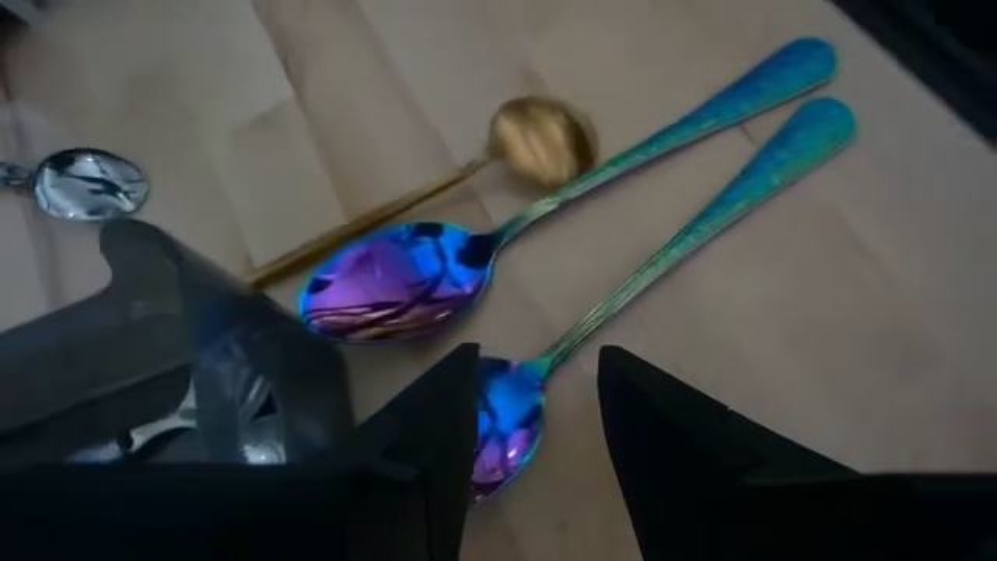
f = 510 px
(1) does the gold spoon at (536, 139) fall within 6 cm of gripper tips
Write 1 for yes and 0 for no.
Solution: 0
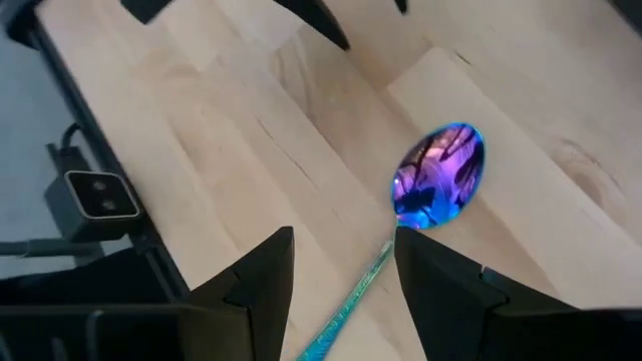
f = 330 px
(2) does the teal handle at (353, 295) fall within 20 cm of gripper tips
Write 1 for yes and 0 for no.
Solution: 1
